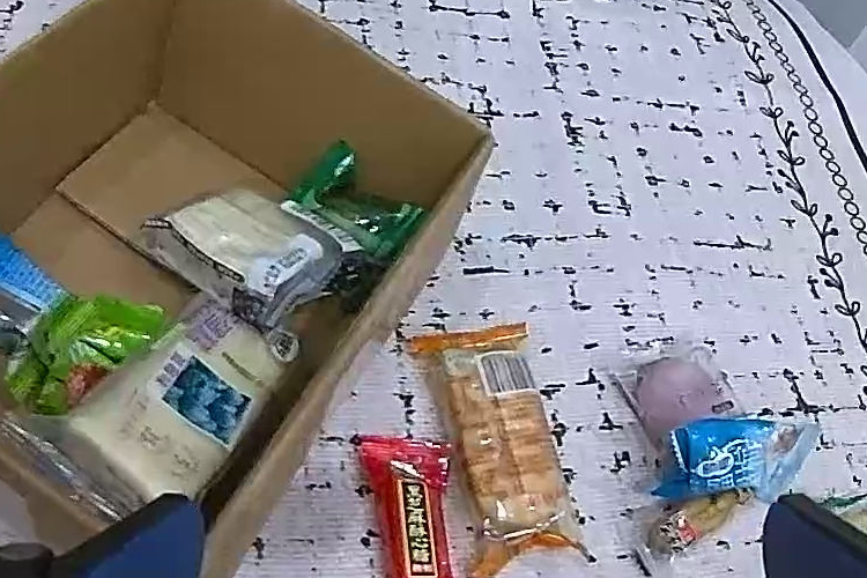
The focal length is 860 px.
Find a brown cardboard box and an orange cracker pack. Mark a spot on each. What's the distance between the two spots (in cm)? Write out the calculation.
Brown cardboard box: at (321, 52), depth ≈ 31.6 cm
Orange cracker pack: at (501, 434), depth ≈ 32.3 cm
Difference across the image ≈ 16.1 cm
Depth difference = 32.3 - 31.6 = 0.7 cm
Total distance = sqrt(difference across the image^2 + depth difference^2) = sqrt(16.1^2 + 0.7^2) = 16.1 cm
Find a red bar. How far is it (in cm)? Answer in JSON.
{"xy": [414, 540], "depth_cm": 30.0}
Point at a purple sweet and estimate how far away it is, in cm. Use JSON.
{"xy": [676, 390], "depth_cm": 35.1}
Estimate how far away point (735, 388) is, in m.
0.386
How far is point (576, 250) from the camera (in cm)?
40.7
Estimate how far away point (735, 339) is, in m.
0.403
